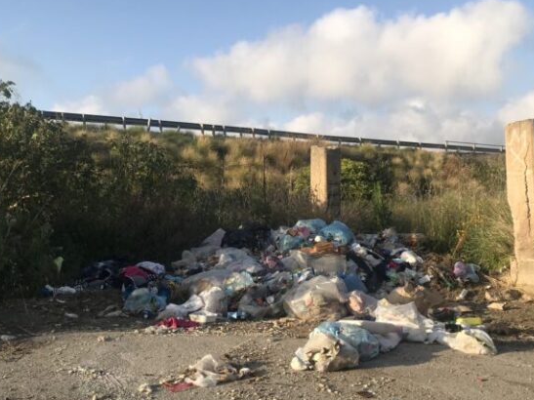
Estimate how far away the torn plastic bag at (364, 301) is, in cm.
752.3
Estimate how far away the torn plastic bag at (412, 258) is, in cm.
1012.5
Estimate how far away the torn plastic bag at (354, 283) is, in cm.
862.5
